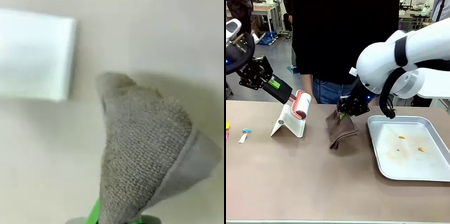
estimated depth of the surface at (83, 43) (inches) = 12.2
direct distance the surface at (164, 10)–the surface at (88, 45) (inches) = 4.0
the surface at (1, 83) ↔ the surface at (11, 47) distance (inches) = 1.9
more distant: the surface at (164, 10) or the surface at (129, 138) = surface at (164, 10)
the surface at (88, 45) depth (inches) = 12.1
